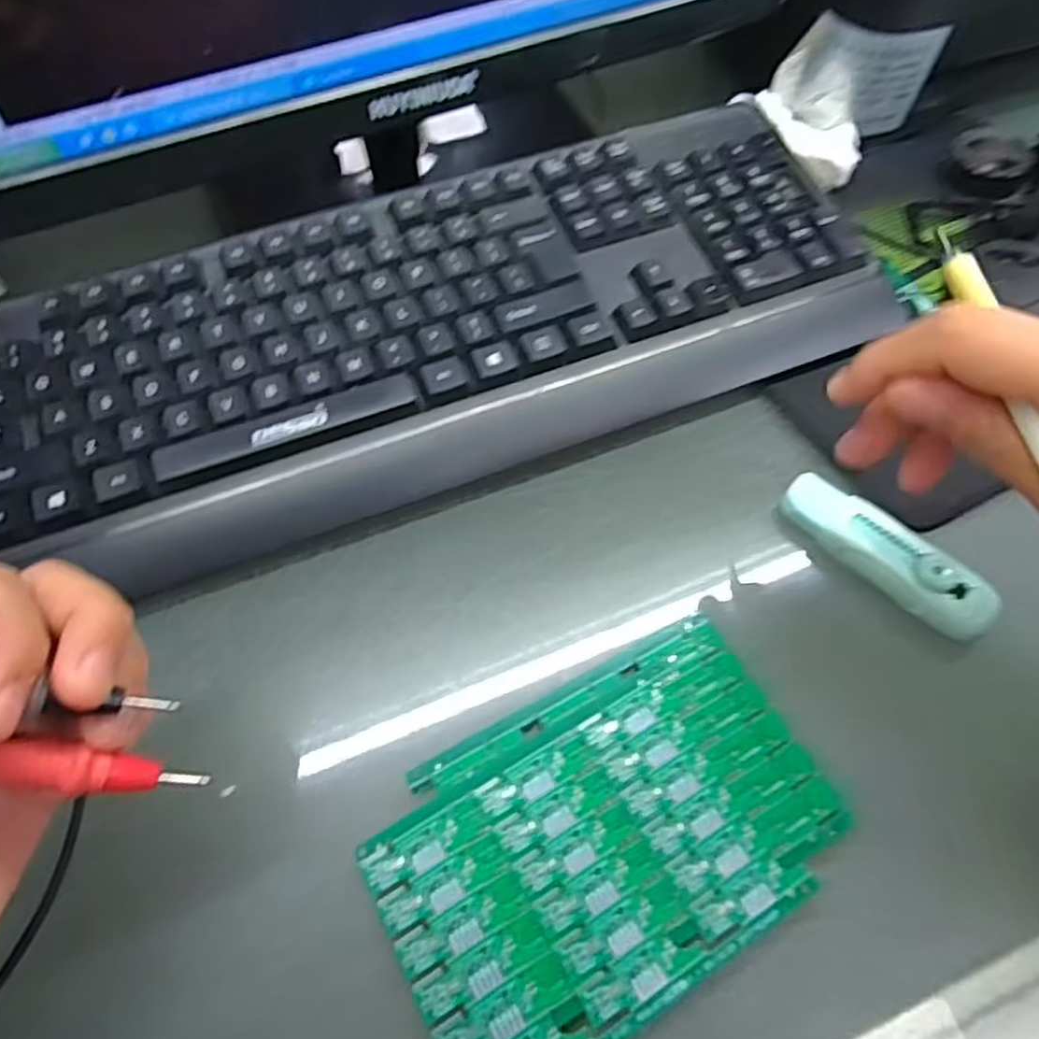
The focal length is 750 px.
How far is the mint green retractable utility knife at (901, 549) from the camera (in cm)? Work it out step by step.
Edge pixels: (786, 490), (992, 626)
Real size across the line of sight ≈ 10.2 cm
Size in pixels = √((992 - 786)² + (626 - 490)²) = 247 px
Depth = focal length · real size / size in pixels = 750 · 10.2 / 247 = 31.0 cm
